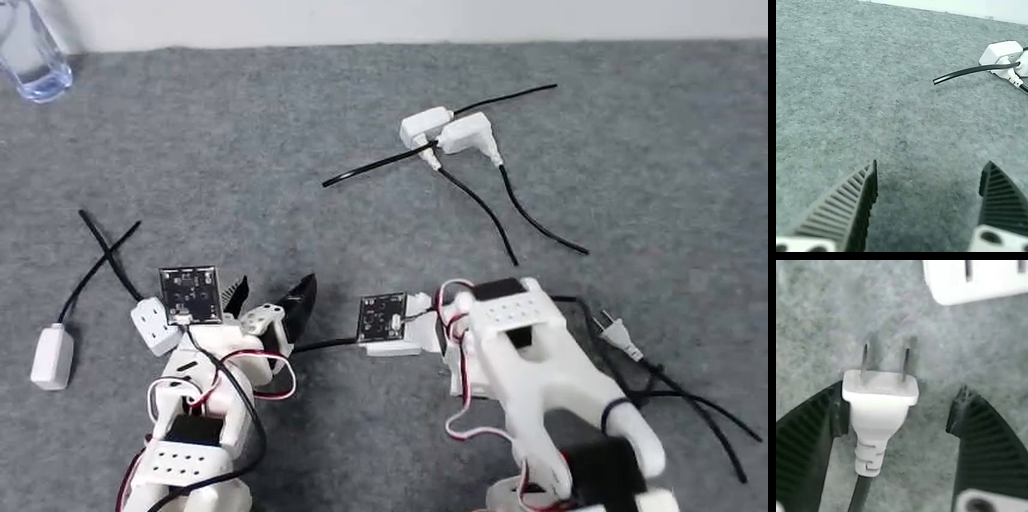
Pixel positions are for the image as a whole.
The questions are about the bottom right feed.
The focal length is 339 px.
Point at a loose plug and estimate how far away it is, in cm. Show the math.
Pixel: (880, 391)
Endpoints: (850, 413), (916, 401)
Size in the image = sqrt((916 - 850)^2 + (413 - 401)^2) = 67 px
Physical size: about 2.2 cm
Depth = focal length * physical size / size in the image = 339 * 2.2 / 67 = 11.1 cm
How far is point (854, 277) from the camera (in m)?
0.102
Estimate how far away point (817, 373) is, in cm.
11.8
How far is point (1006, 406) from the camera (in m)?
0.121
